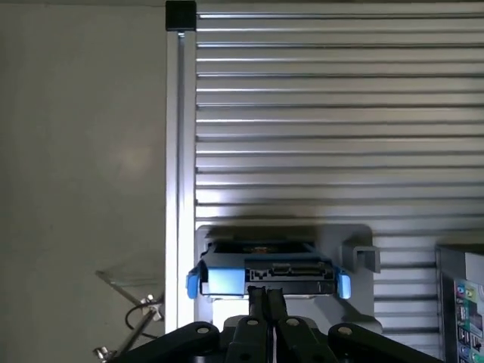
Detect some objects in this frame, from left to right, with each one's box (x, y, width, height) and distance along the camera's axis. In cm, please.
- black and blue device: [187, 240, 164, 59], 21.0 cm
- gray box: [436, 244, 48, 119], 31.8 cm

